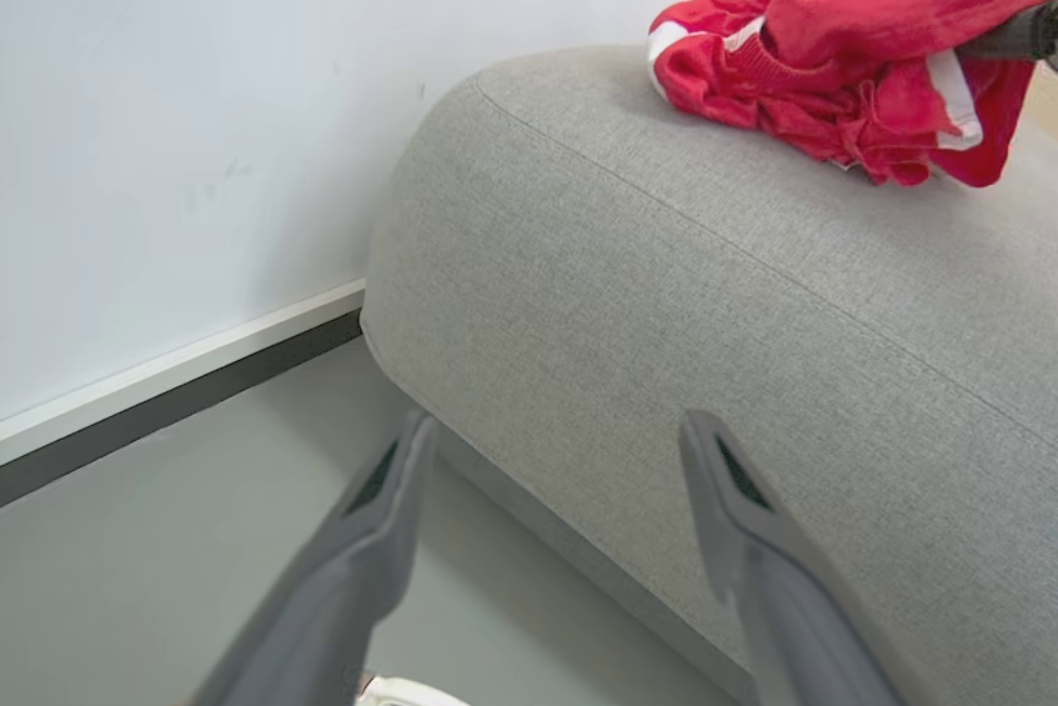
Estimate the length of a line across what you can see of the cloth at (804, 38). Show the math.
Physical size ≈ 20.3 cm
Opposite edges: (684, 2), (1021, 105)
Size in pixels = √((1021 − 684)² + (105 − 2)²) = 352 px
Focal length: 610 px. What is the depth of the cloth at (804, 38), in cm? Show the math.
Depth = focal length × physical size / size in pixels = 610 × 20.3 / 352 = 35.2 cm
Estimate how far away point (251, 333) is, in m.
0.533
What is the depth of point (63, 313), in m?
0.394
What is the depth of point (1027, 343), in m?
0.304
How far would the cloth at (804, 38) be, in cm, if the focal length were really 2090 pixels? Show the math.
Depth = focal length × physical size / size in pixels = 2090 × 20.3 / 352 = 120.5 cm
